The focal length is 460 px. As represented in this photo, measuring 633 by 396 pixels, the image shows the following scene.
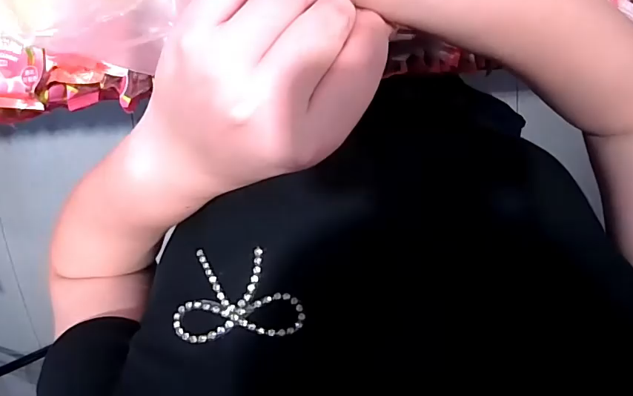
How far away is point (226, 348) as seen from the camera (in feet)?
0.640

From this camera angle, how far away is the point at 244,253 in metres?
0.220

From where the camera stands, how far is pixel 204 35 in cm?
14.1

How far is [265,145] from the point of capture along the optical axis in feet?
0.472

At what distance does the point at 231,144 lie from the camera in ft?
0.486

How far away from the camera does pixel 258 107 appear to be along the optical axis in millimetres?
138
